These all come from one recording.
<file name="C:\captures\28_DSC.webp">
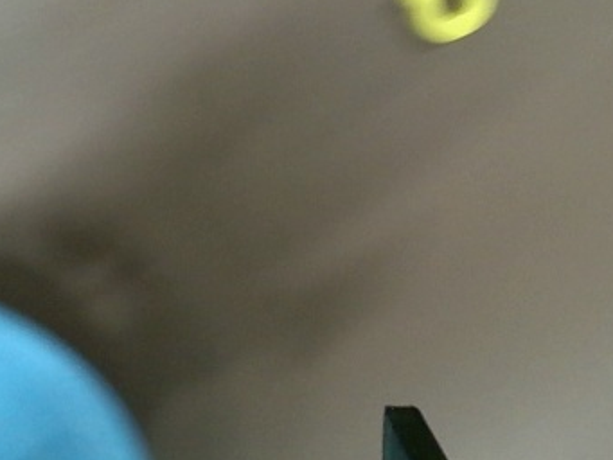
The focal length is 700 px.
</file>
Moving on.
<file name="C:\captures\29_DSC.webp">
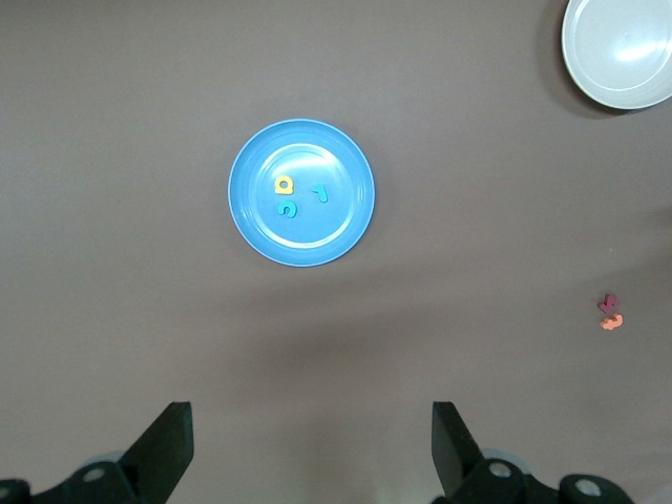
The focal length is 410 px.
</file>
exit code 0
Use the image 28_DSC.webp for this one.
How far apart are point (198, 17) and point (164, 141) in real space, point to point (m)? 0.042 m.
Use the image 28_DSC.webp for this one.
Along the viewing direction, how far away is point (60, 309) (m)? 0.236 m.
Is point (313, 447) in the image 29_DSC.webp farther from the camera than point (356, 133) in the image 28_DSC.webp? Yep.
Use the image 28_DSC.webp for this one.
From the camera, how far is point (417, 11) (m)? 0.230 m.
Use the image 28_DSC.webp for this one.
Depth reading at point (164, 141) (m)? 0.226 m.
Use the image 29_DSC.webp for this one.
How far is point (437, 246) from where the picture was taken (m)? 0.590 m.
